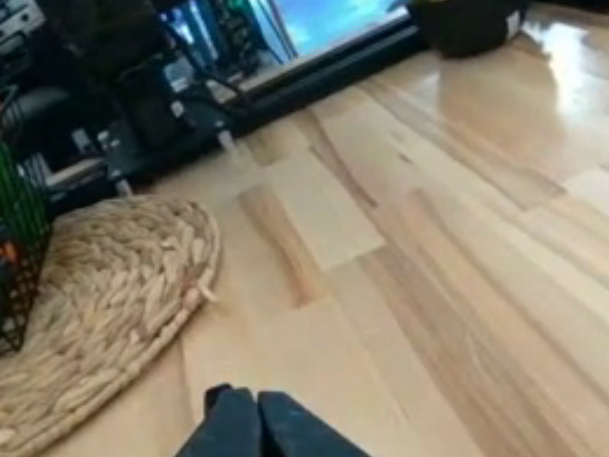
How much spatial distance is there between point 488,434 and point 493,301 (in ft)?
0.288

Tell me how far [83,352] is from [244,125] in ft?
1.136

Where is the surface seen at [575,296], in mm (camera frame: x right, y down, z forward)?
(119, 32, 361)

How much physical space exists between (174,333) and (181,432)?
0.088 metres

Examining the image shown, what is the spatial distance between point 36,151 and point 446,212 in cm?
68.3

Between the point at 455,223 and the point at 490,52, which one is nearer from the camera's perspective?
the point at 455,223

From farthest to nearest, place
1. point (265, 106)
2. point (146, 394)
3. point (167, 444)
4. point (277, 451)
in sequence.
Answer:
point (265, 106), point (146, 394), point (167, 444), point (277, 451)

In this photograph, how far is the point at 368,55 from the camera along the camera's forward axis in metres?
0.750

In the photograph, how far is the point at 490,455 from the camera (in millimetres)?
296

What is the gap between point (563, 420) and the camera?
30.0 centimetres

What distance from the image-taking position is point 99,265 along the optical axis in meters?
0.563

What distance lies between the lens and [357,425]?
33.4cm

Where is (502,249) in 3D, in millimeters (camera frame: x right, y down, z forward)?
(101, 12, 415)

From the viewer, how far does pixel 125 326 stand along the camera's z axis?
46.2 cm

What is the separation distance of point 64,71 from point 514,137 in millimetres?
662

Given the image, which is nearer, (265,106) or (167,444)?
(167,444)

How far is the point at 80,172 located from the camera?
0.780 m

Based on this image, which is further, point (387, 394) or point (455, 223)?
point (455, 223)

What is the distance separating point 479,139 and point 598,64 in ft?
0.359

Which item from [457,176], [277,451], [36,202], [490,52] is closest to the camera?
[277,451]

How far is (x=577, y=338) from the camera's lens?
0.336 meters

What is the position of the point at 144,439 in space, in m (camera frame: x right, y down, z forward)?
(-0.082, 0.108, 0.375)

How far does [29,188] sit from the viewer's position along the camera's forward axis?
24.34 inches
